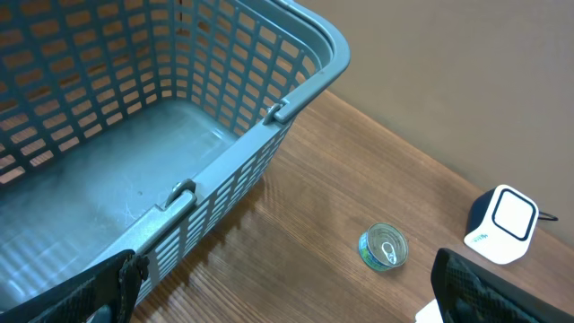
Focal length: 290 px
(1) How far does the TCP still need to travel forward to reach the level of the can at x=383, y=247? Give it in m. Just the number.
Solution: 0.295
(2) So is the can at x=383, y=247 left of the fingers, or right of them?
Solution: right
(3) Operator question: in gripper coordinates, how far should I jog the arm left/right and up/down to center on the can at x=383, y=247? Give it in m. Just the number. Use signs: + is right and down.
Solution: [0.158, 0.262]
